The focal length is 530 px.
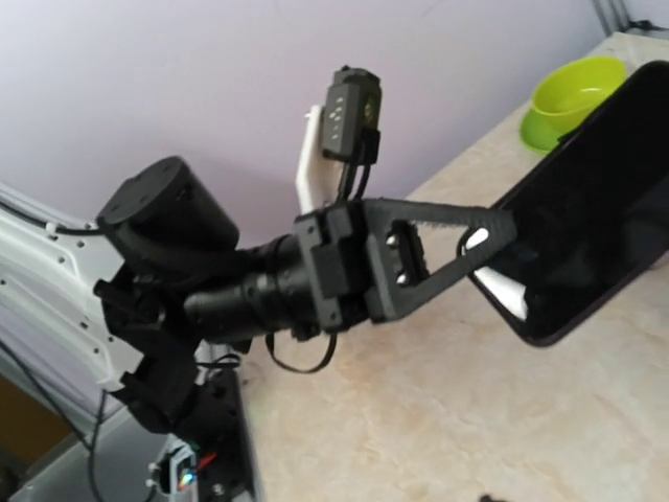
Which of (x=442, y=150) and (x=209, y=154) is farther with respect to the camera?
(x=442, y=150)

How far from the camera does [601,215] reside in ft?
0.816

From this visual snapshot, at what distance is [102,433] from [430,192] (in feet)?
2.001

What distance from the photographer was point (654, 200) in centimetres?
23.5

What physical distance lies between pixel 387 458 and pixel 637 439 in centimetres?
20.6

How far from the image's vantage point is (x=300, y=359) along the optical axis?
0.615 metres

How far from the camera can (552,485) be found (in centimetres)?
33.8

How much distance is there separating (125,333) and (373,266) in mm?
186

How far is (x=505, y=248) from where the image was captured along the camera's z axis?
273 millimetres

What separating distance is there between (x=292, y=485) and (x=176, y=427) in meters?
0.145

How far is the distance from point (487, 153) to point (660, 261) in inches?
12.31

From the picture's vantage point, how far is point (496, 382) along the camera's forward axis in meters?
0.430

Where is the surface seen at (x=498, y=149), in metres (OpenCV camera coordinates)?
(0.219, -0.133, 0.668)

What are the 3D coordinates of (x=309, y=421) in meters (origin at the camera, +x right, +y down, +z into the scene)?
(-0.020, 0.175, 0.531)

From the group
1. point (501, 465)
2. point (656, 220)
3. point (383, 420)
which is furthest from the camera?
point (383, 420)

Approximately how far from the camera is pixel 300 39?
2.100 feet

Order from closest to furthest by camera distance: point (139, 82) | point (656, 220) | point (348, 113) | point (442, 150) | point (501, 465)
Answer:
1. point (656, 220)
2. point (348, 113)
3. point (501, 465)
4. point (139, 82)
5. point (442, 150)

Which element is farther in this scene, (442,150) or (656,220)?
(442,150)

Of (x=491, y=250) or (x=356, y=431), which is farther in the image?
(x=356, y=431)

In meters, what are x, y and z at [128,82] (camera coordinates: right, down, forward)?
(-0.244, -0.205, 0.607)

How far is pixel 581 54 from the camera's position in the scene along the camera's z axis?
0.745m

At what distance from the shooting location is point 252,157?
691 millimetres

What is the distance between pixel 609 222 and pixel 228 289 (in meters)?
0.215
